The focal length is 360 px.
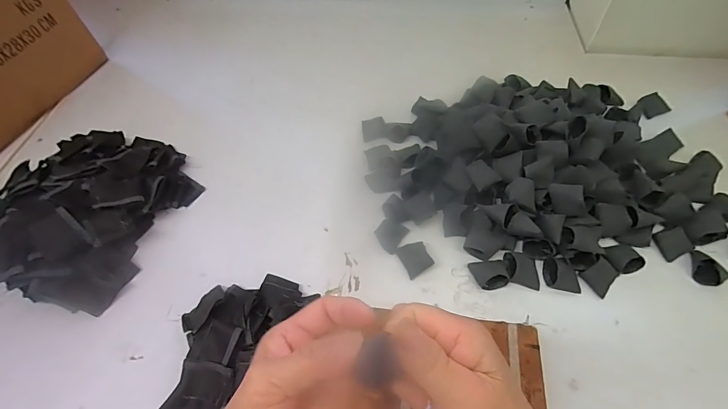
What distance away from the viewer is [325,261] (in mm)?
458

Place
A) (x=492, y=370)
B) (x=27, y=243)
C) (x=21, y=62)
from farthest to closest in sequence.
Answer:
1. (x=21, y=62)
2. (x=27, y=243)
3. (x=492, y=370)

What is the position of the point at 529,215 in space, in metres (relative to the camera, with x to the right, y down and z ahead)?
(0.200, 0.013, 0.439)

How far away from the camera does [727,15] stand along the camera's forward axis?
613mm

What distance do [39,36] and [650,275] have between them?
3.134ft

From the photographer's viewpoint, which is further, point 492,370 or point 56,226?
point 56,226

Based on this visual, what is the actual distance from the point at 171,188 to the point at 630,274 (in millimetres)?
600

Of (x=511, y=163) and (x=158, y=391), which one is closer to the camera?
(x=158, y=391)

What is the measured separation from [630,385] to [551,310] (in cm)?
9.6

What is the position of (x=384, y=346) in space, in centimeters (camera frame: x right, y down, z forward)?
(1.1, 7.4, 18.9)

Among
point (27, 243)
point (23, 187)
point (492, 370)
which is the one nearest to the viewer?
point (492, 370)

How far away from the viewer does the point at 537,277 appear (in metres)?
0.430

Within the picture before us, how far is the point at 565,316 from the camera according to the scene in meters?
0.407

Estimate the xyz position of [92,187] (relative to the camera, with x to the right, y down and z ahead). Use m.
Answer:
(-0.348, -0.021, 0.465)

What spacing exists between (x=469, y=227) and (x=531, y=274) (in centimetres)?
9.0

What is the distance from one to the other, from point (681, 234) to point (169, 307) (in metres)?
0.620

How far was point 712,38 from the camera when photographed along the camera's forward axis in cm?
64.0

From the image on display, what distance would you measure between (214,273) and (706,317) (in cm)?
57.4

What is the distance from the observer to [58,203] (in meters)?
0.435

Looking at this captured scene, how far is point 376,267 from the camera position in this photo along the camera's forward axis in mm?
449

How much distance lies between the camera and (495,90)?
0.544 metres

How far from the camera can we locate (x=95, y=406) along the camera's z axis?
37.8cm
